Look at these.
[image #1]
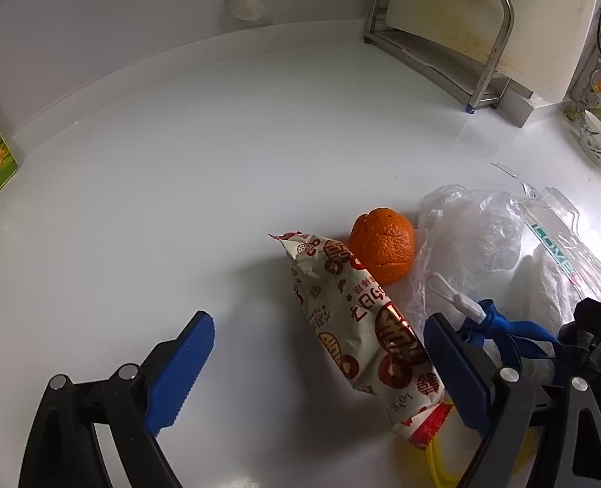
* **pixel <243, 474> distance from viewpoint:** 10.6 cm
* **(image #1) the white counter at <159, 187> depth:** 19.1 cm
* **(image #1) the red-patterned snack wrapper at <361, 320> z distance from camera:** 11.2 cm
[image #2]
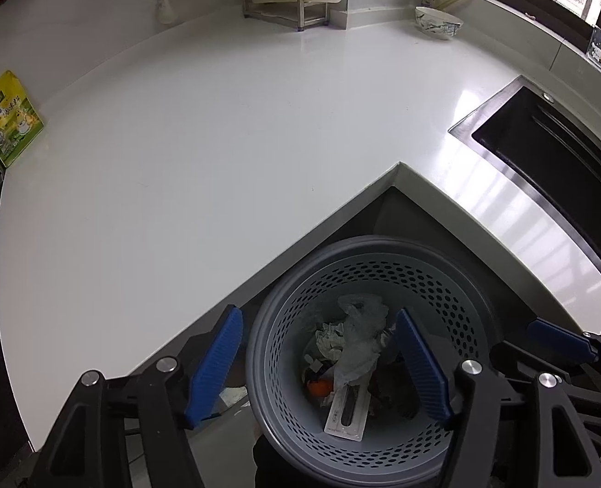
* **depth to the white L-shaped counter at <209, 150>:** 27.0 cm
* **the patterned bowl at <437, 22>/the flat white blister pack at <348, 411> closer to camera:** the flat white blister pack
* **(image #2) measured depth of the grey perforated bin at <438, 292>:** 31.1 cm
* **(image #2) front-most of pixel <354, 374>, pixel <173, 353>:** pixel <173, 353>
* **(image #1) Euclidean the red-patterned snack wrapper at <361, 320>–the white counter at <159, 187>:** 17.1 cm
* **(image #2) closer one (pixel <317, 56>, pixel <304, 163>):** pixel <304, 163>
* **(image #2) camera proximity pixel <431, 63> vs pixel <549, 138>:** pixel <549, 138>
